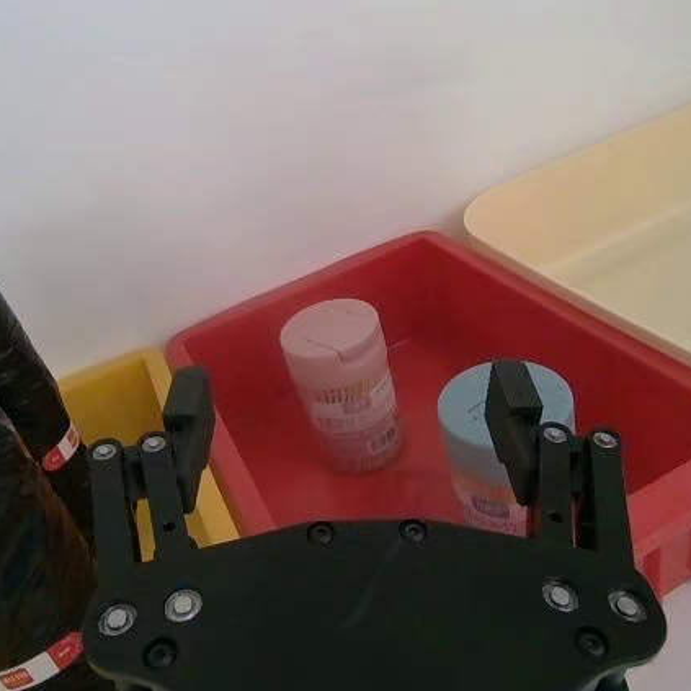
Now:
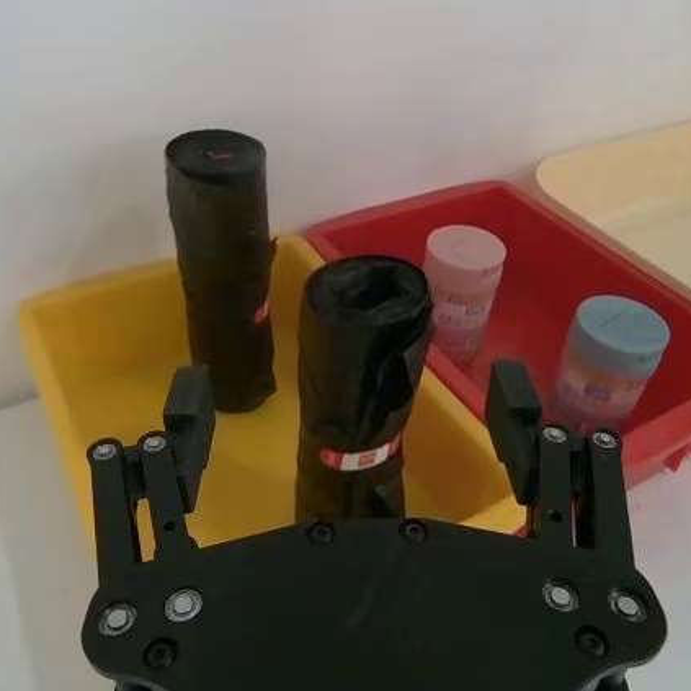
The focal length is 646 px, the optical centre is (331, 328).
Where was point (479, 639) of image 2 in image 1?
on the gripper
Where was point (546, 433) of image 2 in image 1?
on the gripper
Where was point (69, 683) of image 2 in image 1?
out of view
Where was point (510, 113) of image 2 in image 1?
[409, 152]
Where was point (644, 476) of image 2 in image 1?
hidden
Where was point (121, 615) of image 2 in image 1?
on the gripper
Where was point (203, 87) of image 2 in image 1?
out of view
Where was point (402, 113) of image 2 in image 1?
[248, 185]
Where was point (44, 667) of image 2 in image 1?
out of view
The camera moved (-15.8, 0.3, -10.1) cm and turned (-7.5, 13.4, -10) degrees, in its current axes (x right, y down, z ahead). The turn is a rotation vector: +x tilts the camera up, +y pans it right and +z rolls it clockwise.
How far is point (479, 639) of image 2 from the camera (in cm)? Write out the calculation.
Match in image 1: it moves with the camera, so can't triangulate
Depth ~ 10.3 cm
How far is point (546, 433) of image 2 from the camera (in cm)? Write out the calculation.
Match in image 1: it moves with the camera, so can't triangulate
Depth ~ 15.4 cm
